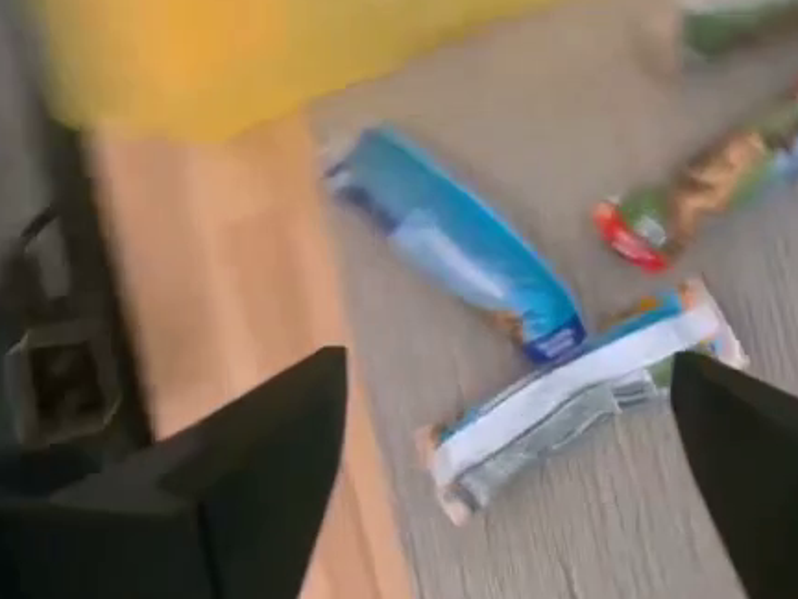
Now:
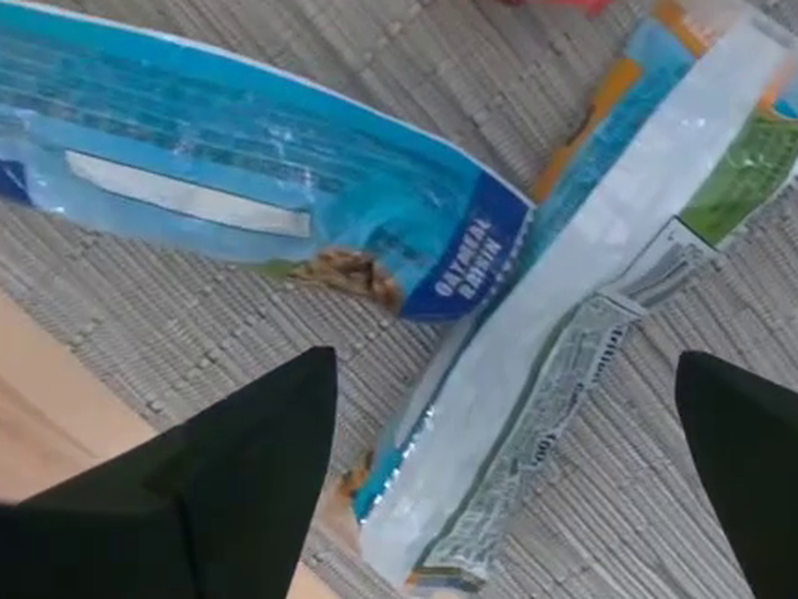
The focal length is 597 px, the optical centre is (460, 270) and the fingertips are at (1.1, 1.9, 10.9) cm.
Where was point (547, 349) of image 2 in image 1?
[569, 399]
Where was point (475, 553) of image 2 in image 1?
[486, 487]
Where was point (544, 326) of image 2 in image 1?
[572, 387]
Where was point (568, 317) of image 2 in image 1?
[584, 389]
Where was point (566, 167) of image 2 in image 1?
[611, 327]
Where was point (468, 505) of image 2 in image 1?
[497, 455]
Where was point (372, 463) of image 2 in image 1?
[461, 417]
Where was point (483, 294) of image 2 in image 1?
[555, 358]
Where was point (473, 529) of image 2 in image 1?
[493, 470]
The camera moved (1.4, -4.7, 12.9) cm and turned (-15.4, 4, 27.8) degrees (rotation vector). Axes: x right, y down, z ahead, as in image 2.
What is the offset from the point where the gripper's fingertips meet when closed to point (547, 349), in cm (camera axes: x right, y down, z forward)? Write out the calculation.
Same point in image 1: (569, 399)
Lens distortion: small
Corrected for the turn = (569, 399) rotated by (15.4, -4, -27.8) degrees = (535, 188)
Shift in y = 188 − 349 = -161 px
Pixels from centre = 188 − 270 = -82 px
Depth = (focal length × move down − pixels from centre × move ahead) / shift = (597 × (-4.7) − (-82) × 12.9) / (-161) = (-2805.9 − (-1057.8)) / (-161) = -1748.1 / (-161) = 10.9 cm
Right of the camera = (x − centre x) × depth / focal length = (547 − 460) × 10.9 / 597 = 1.6 cm
Down from the camera = (y − centre y) × depth / focal length = (349 − 270) × 10.9 / 597 = 1.4 cm
Offset = (right, down, depth) − fingertips = (1.6, 1.4, 10.9) − (1.1, 1.9, 10.9) = (0.5, -0.5, 0.0) cm
Between the fingers? yes
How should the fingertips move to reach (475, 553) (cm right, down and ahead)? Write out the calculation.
Same point in image 1: (486, 487)
Lens distortion: small
Corrected for the turn = (486, 487) rotated by (15.4, -4, -27.8) degrees = (501, 298)
Shift in y = 298 − 553 = -255 px
Pixels from centre = 298 − 270 = 28 px
Depth = (focal length × move down − pixels from centre × move ahead) / shift = (597 × (-4.7) − 28 × 12.9) / (-255) = (-2805.9 − 361.2) / (-255) = -3167.1 / (-255) = 12.4 cm
Right of the camera = (x − centre x) × depth / focal length = (475 − 460) × 12.4 / 597 = 0.3 cm
Down from the camera = (y − centre y) × depth / focal length = (553 − 270) × 12.4 / 597 = 5.9 cm
Offset = (right, down, depth) − fingertips = (0.3, 5.9, 12.4) − (1.1, 1.9, 10.9) = (-0.8, 4.0, 1.5) cm
Between the fingers? no
